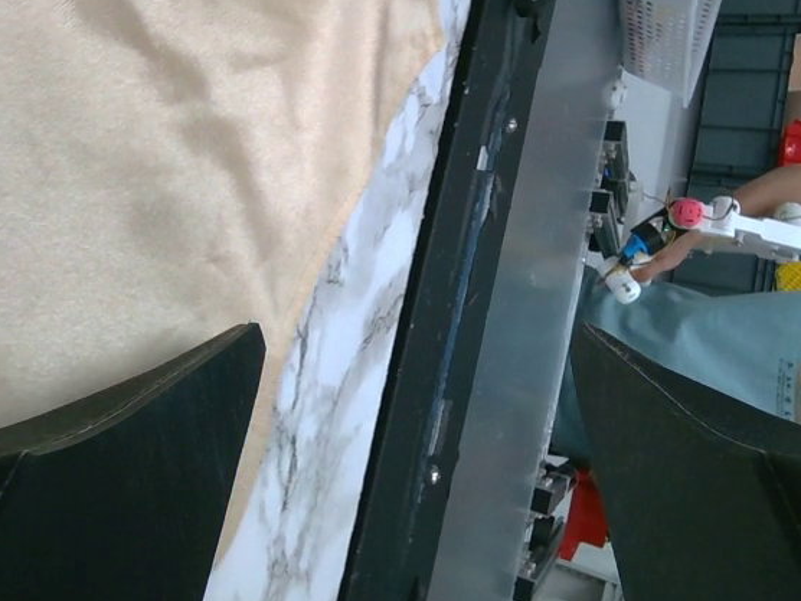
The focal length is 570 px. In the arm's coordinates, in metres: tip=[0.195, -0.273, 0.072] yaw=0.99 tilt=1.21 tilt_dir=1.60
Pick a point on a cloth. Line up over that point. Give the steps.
Cloth: pixel (193, 78)
Going straight down, the gripper lands at: (237, 303)
Gap right in the picture ≈ -0.010 m
Gap up in the picture ≈ 0.066 m
Picture right, in the arm's axes = (cos(yaw), sin(yaw)) = (cos(0.99), sin(0.99)) = (0.549, 0.836)
Picture up, in the arm's axes = (-sin(yaw), cos(yaw)) = (-0.836, 0.549)
Move = gap right · picture right + gap up · picture up = -0.010 · (0.549, 0.836) + 0.066 · (-0.836, 0.549) = (-0.061, 0.028) m
Goal = tip + move = (0.195, -0.273) + (-0.061, 0.028) = (0.134, -0.245) m
Distance to move = √((-0.061)² + 0.028²) = 0.067 m
Lined up before moving (within 0.02 m)? 0.067 ≥ 0.02, so no
